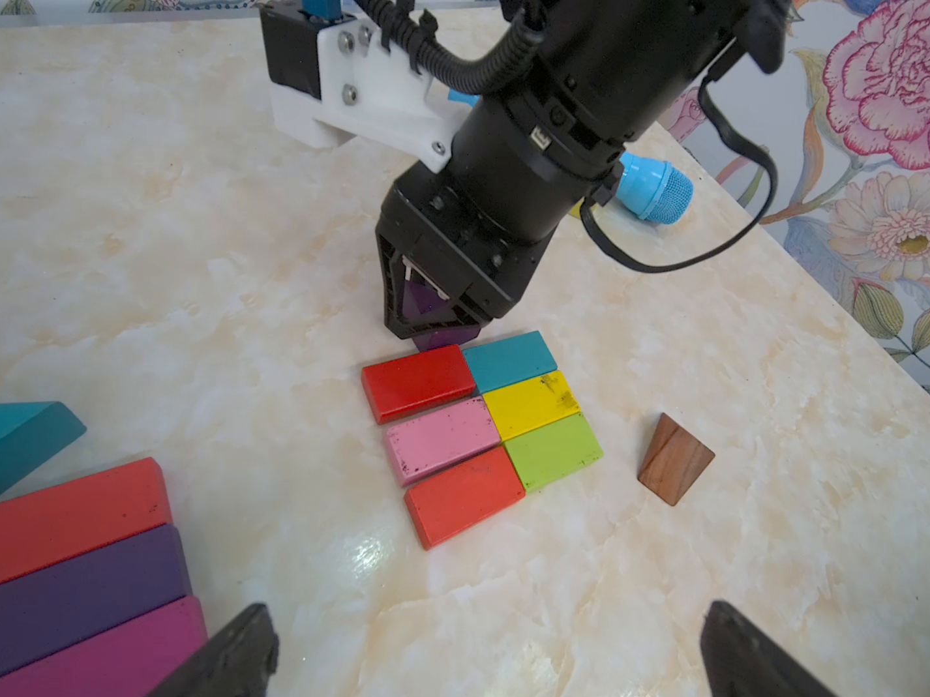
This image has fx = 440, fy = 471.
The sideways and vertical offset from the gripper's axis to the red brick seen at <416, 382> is 4.3 centimetres left and 2.6 centimetres down.
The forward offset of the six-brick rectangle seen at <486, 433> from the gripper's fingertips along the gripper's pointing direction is 14.9 centimetres.
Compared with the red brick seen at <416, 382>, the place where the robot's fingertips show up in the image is lower.
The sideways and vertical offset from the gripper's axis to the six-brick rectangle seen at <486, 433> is 0.3 centimetres left and 5.0 centimetres down.
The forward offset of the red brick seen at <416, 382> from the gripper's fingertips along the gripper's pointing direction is 16.2 centimetres.
